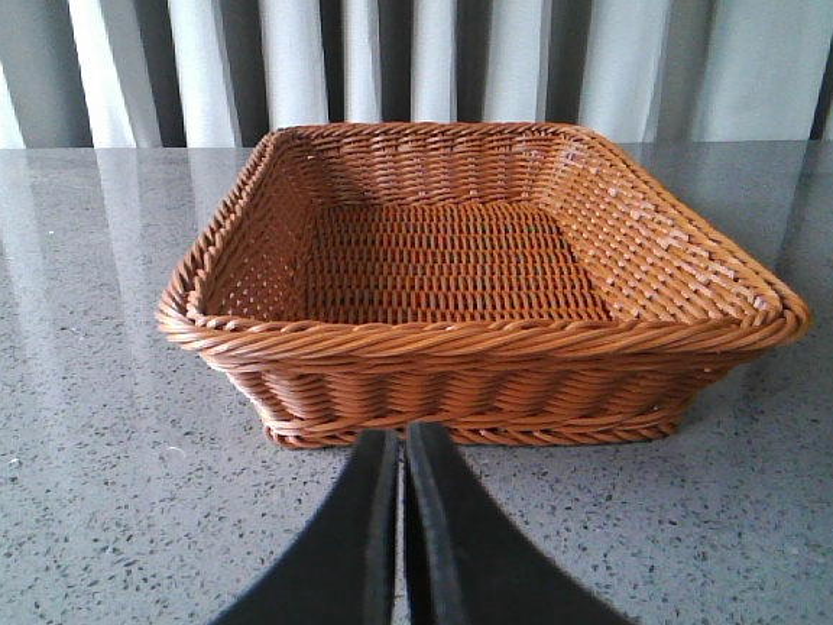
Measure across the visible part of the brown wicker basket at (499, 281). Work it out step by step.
True size ≈ 24.3 cm
Edges: (166, 287), (776, 280)
Apparent size = √((776 − 166)² + (287 − 280)²) = 610 px
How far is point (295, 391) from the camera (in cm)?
26.5
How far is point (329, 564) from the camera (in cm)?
7.3
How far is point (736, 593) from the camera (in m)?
0.23
